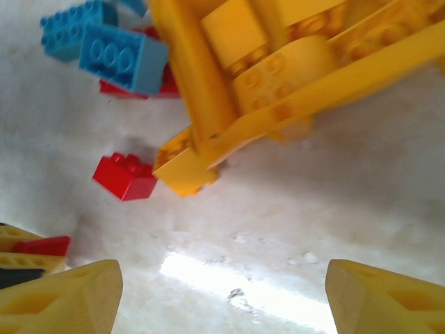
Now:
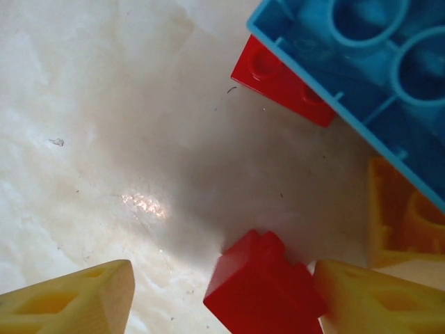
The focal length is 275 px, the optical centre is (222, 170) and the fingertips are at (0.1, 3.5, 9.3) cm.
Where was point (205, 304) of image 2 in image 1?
[94, 178]
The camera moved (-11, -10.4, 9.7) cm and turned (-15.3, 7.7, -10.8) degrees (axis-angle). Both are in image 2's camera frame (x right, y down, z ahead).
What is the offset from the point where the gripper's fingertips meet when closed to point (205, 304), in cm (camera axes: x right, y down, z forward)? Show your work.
Match in image 1: (94, 178)
Lens distortion: small
Corrected for the turn = (94, 178) rotated by (15.3, -7.7, 10.8) degrees = (47, 70)
Parallax in y = 70 - 304 = -234 px
Pixels from centre = 70 - 170 = -100 px
Depth = (focal length · move down - pixels from centre · move ahead) / parallax = (275 · (-10.4) - (-100) · 9.7) / (-234) = (-2860 - (-970)) / (-234) = -1890 / (-234) = 8.1 cm
Right of the camera = (x - centre x) · depth / focal length = (205 - 222) · 8.1 / 275 = -0.5 cm
Down from the camera = (y - centre y) · depth / focal length = (304 - 170) · 8.1 / 275 = 3.9 cm
From the fingertips = (right, down, depth) - fingertips = (-0.5, 3.9, 8.1) - (0.1, 3.5, 9.3) = (-0.6, 0.4, -1.2) cm
Between the fingers? yes
